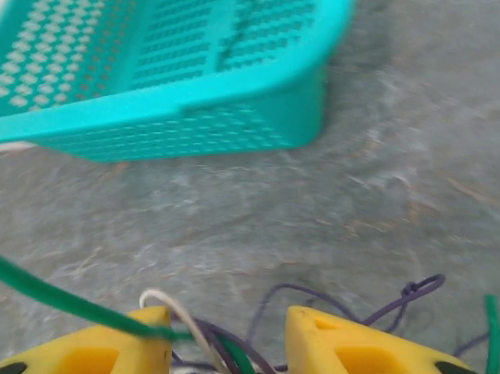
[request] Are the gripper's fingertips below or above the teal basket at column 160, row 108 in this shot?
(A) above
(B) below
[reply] B
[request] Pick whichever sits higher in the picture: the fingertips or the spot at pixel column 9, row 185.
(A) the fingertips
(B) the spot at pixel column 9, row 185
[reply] B
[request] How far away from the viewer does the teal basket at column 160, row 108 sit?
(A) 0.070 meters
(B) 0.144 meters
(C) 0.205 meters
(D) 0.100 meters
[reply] B
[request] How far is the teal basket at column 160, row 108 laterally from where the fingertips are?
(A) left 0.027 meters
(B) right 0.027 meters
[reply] A
